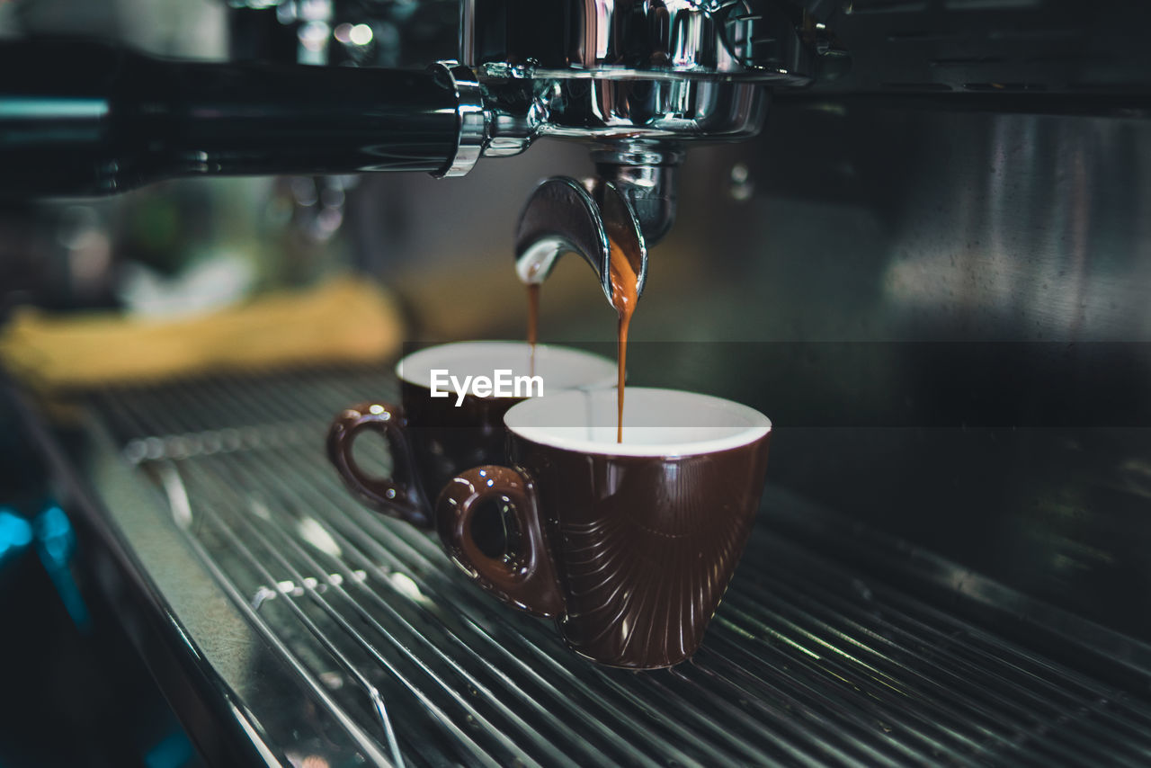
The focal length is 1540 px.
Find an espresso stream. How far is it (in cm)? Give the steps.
Location: (621, 308)
Opposite edges: (608, 241), (617, 442)
Size in pixels = √((617 - 608)² + (442 - 241)²) = 201 px
Actual size ≈ 4.9 cm
Depth = focal length × actual size / size in pixels = 1540 × 4.9 / 201 = 37.5 cm
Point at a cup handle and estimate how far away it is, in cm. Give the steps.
Location: (533, 549)
Opposite edges: (463, 472), (547, 616)
Size in pixels = √((547 - 463)² + (616 - 472)²) = 167 px
Actual size ≈ 4.1 cm
Depth = focal length × actual size / size in pixels = 1540 × 4.1 / 167 = 37.8 cm
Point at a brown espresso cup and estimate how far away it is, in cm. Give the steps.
Location: (616, 518)
Opposite edges: (455, 559), (763, 477)
Size in pixels = √((763 - 455)² + (559 - 477)²) = 319 px
Actual size ≈ 7.7 cm
Depth = focal length × actual size / size in pixels = 1540 × 7.7 / 319 = 37.2 cm
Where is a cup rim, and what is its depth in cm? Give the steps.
Location: (642, 449)
Opposite edges: (504, 426), (769, 428)
Size in pixels = √((769 - 504)² + (428 - 426)²) = 265 px
Actual size ≈ 6.3 cm
Depth = focal length × actual size / size in pixels = 1540 × 6.3 / 265 = 36.6 cm
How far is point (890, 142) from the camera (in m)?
0.43
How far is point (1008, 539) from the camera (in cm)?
41.4
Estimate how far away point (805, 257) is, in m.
0.47
